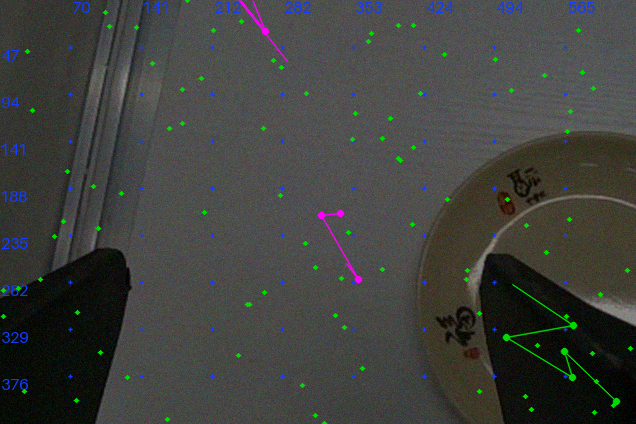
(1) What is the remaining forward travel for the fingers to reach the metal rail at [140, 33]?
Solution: 27.4 cm.
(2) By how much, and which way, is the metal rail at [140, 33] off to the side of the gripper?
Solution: 11.6 cm to the left.
